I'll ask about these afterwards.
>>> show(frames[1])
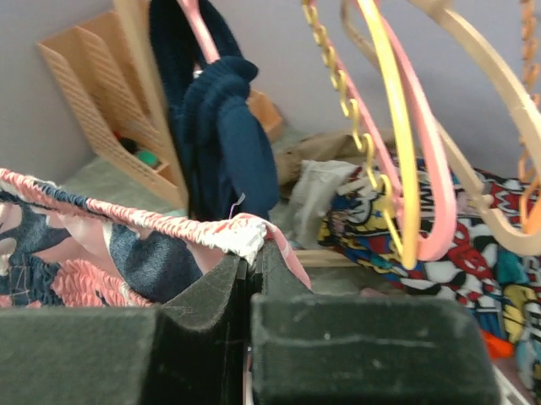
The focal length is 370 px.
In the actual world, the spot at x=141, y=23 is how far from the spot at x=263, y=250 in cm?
29.2 centimetres

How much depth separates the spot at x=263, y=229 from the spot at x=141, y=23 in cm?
19.0 centimetres

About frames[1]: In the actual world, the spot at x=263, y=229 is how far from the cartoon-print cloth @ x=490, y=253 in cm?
54.5 centimetres

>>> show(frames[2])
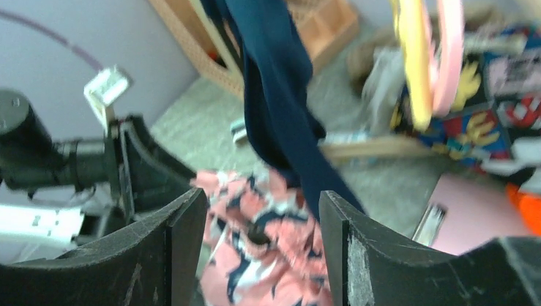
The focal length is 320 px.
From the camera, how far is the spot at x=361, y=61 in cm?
65.4 centimetres

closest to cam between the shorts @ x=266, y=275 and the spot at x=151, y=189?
The spot at x=151, y=189

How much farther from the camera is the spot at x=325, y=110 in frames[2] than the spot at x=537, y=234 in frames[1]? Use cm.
43.2 centimetres

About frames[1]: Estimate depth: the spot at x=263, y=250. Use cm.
12.4 centimetres

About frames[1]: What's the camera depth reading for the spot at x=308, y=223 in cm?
66.5 centimetres

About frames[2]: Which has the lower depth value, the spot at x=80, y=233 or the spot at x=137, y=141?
The spot at x=137, y=141

